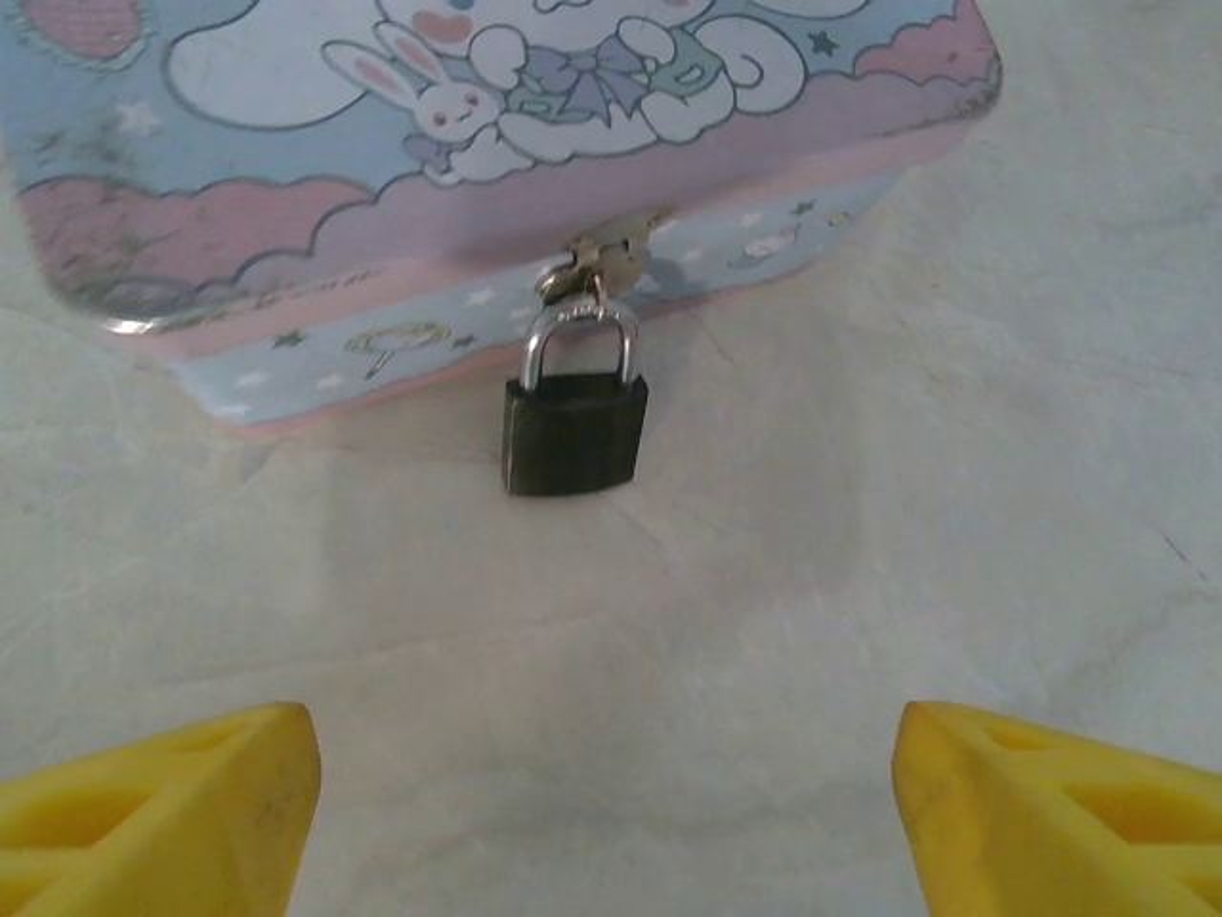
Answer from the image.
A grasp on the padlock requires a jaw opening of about 3.2 cm.
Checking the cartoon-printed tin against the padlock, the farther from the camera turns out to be the padlock.
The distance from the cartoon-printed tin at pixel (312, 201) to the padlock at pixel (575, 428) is 7.4 cm.
